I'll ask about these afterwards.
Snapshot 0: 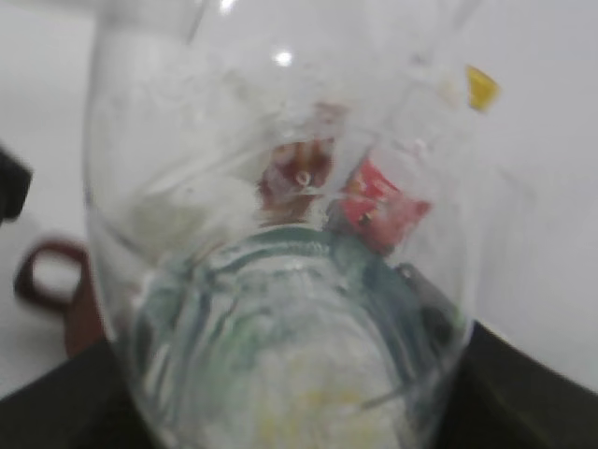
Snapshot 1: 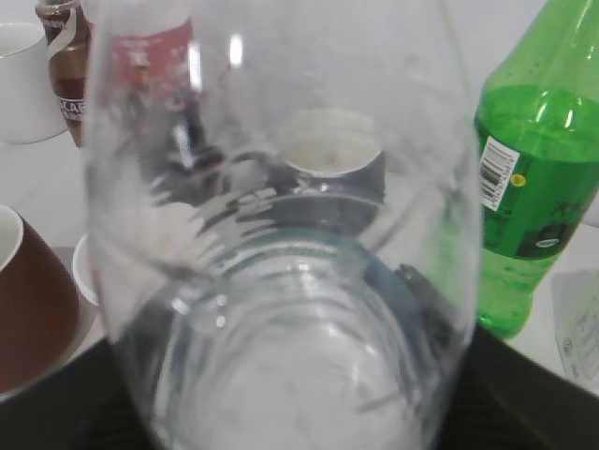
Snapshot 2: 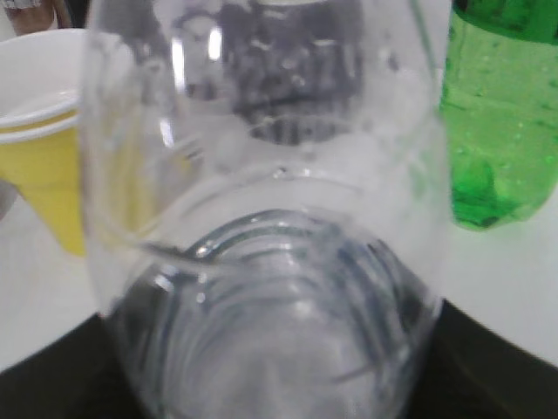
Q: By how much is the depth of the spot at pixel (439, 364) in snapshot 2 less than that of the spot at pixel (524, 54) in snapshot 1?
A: 118 millimeters
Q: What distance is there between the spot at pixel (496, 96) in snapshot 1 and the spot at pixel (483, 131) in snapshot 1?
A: 15 millimeters
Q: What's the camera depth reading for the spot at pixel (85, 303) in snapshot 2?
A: 174 millimeters
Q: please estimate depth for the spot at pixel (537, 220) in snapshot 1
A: 203 millimeters
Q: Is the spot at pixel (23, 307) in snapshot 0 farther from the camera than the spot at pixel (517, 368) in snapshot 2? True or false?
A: true
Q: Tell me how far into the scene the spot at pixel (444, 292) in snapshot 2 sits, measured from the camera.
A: 168 millimeters
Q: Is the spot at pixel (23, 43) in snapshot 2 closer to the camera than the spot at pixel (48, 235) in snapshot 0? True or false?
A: true
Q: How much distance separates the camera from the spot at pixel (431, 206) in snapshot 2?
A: 199 millimeters
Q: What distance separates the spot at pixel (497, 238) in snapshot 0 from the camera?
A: 404 millimeters
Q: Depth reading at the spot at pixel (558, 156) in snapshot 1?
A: 183 millimeters
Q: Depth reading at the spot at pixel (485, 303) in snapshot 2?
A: 163 millimeters
